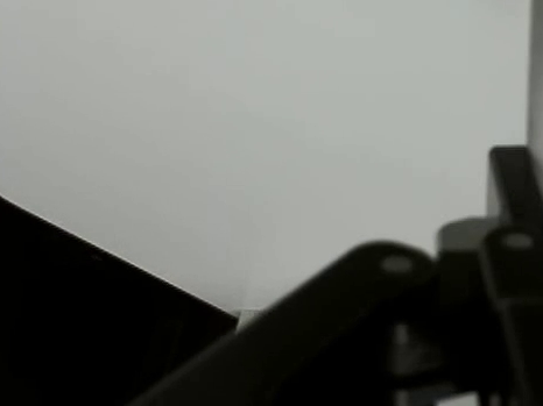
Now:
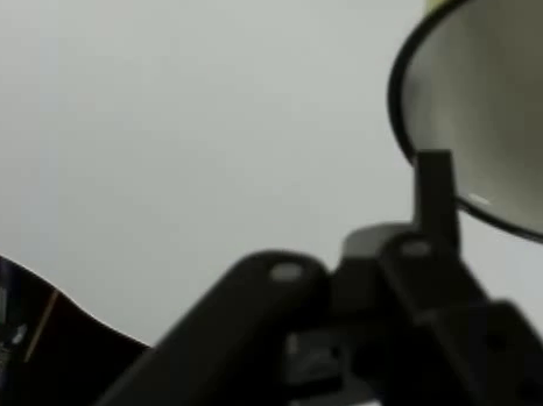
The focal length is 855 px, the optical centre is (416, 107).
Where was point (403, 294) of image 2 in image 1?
on the gripper
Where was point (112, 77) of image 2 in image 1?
out of view
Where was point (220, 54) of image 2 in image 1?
out of view
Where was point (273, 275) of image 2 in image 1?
on the gripper
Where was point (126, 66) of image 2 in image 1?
out of view
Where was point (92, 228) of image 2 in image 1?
out of view
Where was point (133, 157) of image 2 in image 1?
out of view
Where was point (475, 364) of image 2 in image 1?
on the gripper
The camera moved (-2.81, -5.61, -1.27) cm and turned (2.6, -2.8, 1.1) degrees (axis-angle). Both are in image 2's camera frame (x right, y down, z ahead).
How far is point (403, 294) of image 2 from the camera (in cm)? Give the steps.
Match in image 1: it moves with the camera, so can't triangulate
Depth: about 11.3 cm
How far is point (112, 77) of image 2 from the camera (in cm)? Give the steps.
Match in image 1: out of view, so can't triangulate
Depth: about 33.2 cm
